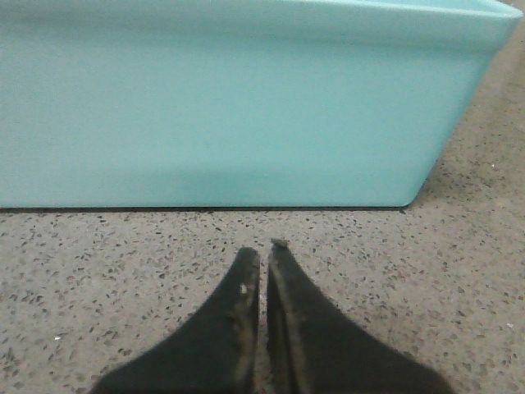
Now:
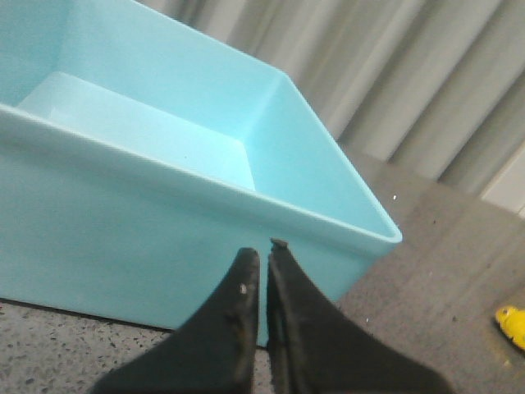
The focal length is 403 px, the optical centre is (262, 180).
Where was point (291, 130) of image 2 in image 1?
out of view
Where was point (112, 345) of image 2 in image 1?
[216, 230]
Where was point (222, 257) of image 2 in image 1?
[300, 101]
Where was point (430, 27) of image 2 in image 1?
out of view
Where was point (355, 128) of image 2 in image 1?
out of view
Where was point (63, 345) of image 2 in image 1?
[168, 237]
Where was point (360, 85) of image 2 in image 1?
out of view
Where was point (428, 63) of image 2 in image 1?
out of view
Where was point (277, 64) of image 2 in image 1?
out of view
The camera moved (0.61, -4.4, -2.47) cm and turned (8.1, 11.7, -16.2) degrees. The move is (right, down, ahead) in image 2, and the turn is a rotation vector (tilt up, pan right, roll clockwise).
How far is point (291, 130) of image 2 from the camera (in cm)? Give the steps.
Match in image 1: out of view, so can't triangulate
Estimated depth ≈ 37.1 cm
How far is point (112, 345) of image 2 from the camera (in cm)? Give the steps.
Match in image 1: (216, 230)
Lens distortion: small
Without the rotation = (216, 230) rotated by (-8.1, -11.7, 16.2) degrees = (106, 264)
Parallax in y = 264 - 345 = -81 px
Pixels from centre = 264 - 180 = 84 px
Depth = (focal length × move down - pixels from centre × move ahead) / parallax = (403 × (-4.4) - 84 × (-2.47)) / (-81) = (-1773.2 - (-207.48)) / (-81) = -1565.72 / (-81) = 19.3 cm
